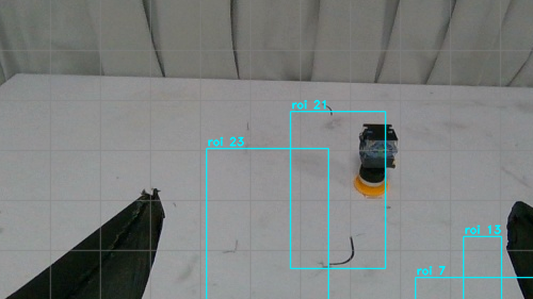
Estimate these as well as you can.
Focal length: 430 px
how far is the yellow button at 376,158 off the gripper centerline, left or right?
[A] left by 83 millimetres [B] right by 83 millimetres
[B]
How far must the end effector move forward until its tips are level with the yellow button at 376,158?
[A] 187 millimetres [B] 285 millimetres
[B]
